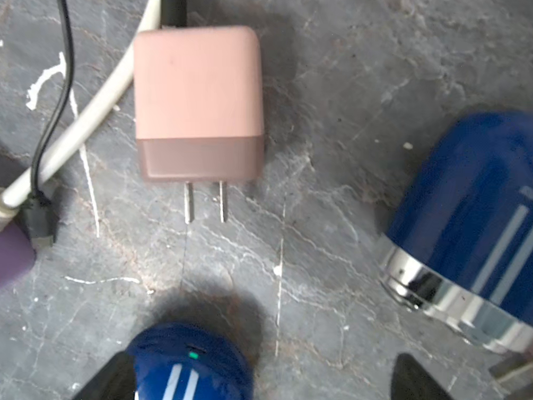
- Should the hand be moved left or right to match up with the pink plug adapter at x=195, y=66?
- Left!
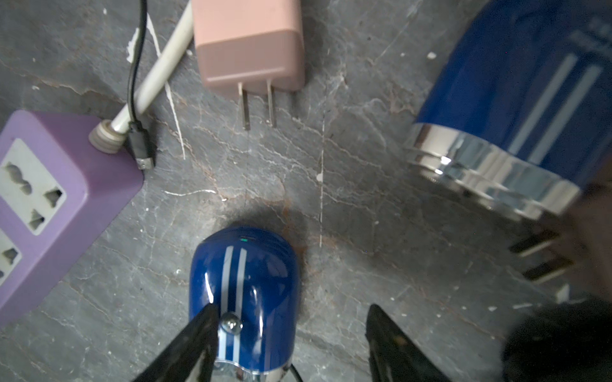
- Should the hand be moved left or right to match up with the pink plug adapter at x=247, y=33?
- Left!
